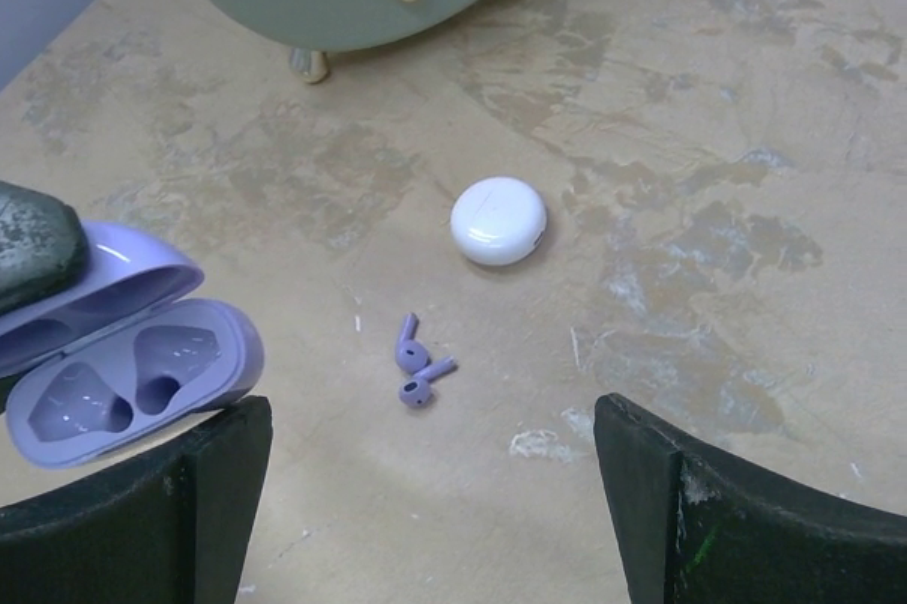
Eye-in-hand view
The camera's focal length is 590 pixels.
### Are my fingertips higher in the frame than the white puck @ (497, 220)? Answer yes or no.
no

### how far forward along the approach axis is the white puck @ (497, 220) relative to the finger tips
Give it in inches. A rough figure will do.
6 inches

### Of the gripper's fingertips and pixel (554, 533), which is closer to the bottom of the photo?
pixel (554, 533)

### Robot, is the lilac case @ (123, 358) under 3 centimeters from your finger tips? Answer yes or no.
no

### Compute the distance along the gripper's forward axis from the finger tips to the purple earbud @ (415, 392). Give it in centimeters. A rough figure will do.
8 centimeters

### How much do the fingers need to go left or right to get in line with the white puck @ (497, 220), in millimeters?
right 32 millimeters

